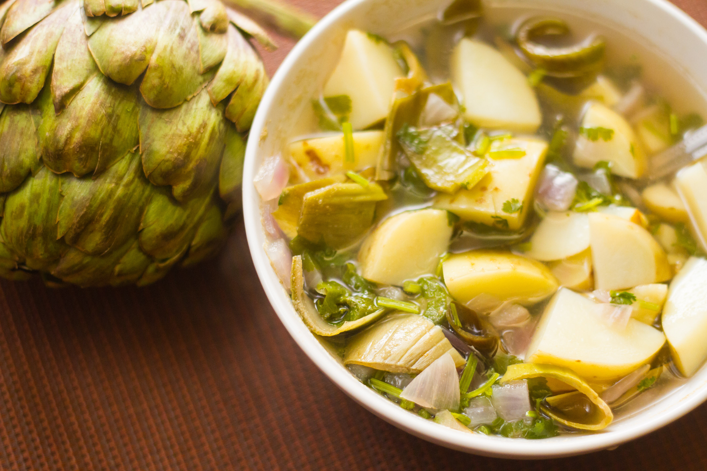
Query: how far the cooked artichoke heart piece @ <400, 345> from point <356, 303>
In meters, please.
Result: approx. 0.02 m
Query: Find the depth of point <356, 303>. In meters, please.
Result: approx. 0.22 m
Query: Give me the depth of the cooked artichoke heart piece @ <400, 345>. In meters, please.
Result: approx. 0.21 m
